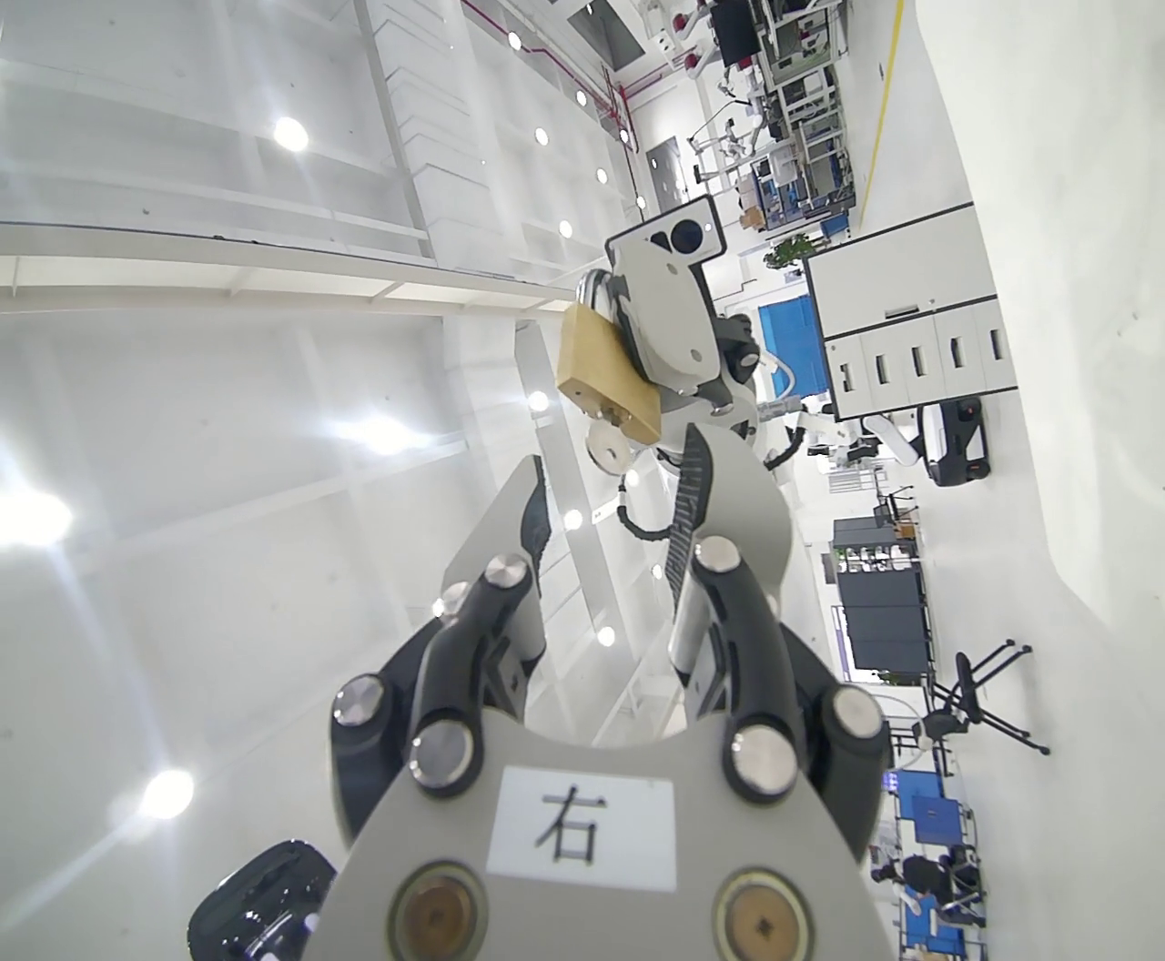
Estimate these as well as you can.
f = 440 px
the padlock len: 48 millimeters
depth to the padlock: 137 millimeters
